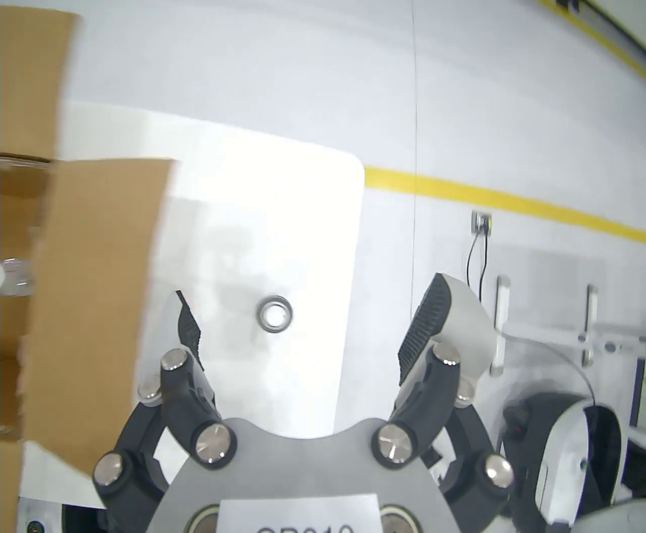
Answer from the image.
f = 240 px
**Question:** Could you estimate how far the point at (443,52) is from the camera? I need it in cm. Leave out the unit.
**Answer:** 121.3

**Question:** What depth does the camera see the point at (533,264) at? I need it in cm. Leave out the unit.
**Answer:** 119.8

**Question:** Which is farther out, the point at (529,216) or the point at (222,412)?
**Answer:** point at (529,216)

**Question:** Does the point at (216,78) lie beyond 50 cm of the camera? True or false?
**Answer:** true

**Question:** how much behind the point at (301,381) is the point at (557,334)
I need it in cm. Leave out the unit.
**Answer:** 48.2

**Question:** Between the point at (222,412) and the point at (216,78), how far is it? I need it in cm. Leave out the unit.
**Answer:** 122.4

